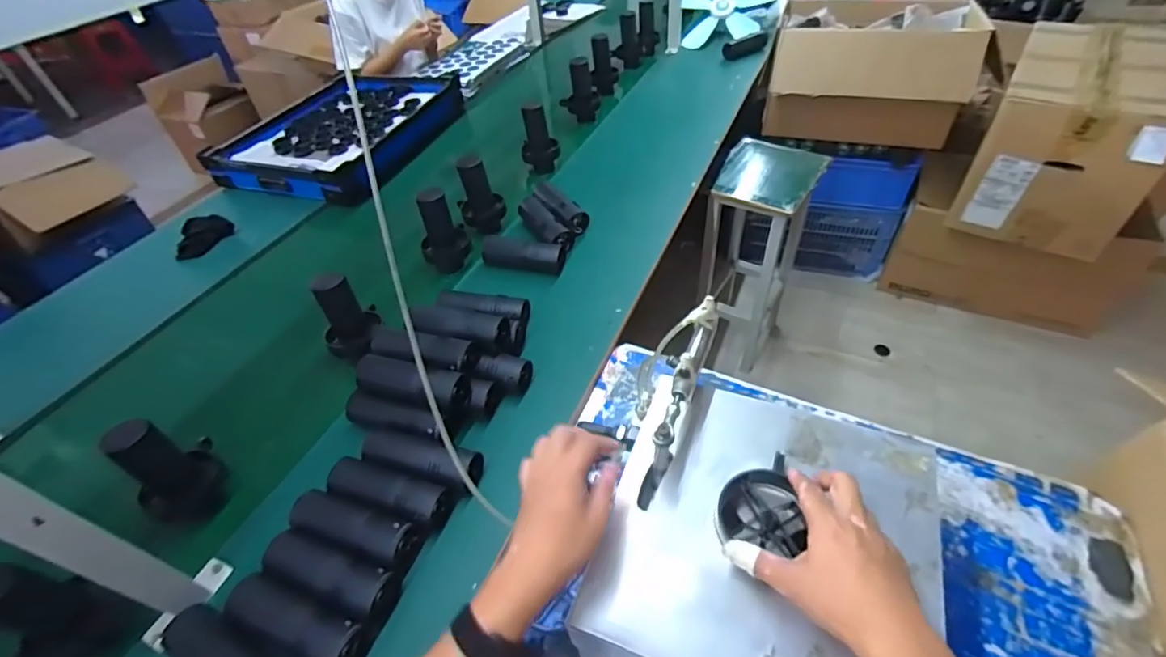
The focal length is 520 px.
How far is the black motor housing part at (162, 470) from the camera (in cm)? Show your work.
Endpoints: (109, 459), (220, 459)
Physical size ~ 14.4 cm
Apparent size = 220 - 109 = 111 px
Distance = focal length * physical size / apparent size = 520 * 14.4 / 111 = 67.5 cm
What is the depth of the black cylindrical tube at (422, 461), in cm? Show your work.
Endpoints: (362, 446), (482, 476)
Physical size ~ 16.9 cm
Apparent size = sqrt((482 - 362)**2 + (476 - 446)**2) = 124 px
Distance = focal length * physical size / apparent size = 520 * 16.9 / 124 = 70.9 cm
